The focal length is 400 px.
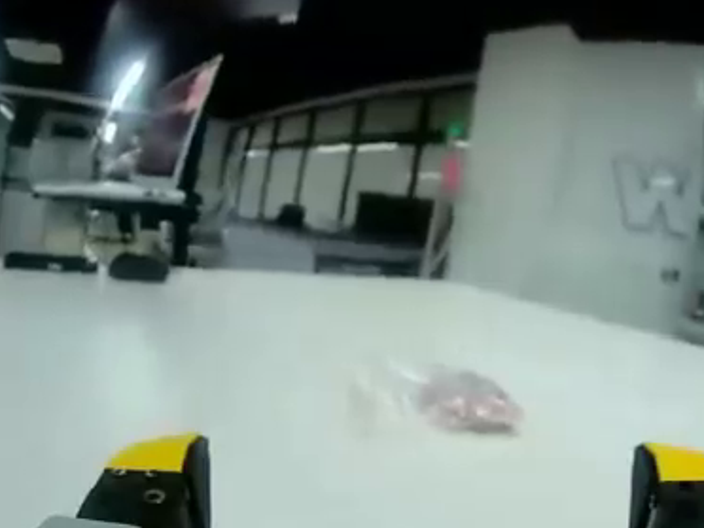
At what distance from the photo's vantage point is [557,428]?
286 millimetres

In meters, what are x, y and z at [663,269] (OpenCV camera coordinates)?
(1.952, 0.038, 1.981)

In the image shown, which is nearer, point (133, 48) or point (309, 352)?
point (309, 352)

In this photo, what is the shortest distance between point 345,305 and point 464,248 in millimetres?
2367

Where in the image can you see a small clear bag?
(441,398)

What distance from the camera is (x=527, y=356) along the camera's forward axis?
500mm

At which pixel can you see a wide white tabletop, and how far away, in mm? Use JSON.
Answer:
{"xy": [347, 360], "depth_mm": 401}

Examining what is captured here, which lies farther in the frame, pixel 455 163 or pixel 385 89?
pixel 385 89

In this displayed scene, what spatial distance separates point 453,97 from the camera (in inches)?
143.56

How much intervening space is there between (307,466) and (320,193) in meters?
4.644

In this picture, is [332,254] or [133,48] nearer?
[133,48]

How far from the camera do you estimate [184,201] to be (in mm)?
634

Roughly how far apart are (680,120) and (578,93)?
794mm

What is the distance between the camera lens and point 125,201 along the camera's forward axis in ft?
1.895

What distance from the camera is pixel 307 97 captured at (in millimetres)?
4888

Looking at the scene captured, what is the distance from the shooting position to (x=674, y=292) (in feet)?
6.284

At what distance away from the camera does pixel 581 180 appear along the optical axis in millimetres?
2384

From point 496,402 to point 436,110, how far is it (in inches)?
154.98

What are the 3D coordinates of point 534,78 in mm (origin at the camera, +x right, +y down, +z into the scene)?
(1310, -1390, 2517)
